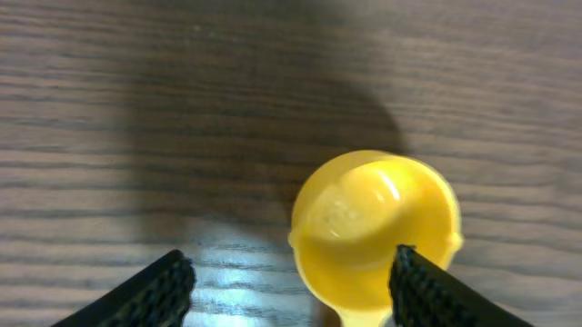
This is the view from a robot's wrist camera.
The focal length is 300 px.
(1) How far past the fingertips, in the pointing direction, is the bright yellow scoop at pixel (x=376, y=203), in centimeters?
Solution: Around 4.2 cm forward.
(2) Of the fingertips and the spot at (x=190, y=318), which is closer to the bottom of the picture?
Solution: The spot at (x=190, y=318) is nearer the bottom of the picture than the fingertips.
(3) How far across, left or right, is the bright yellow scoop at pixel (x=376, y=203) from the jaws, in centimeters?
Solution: Close to 3.8 cm to the right.
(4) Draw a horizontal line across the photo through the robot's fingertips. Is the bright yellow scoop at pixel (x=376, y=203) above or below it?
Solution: In the photo, the bright yellow scoop at pixel (x=376, y=203) is above the robot's fingertips.
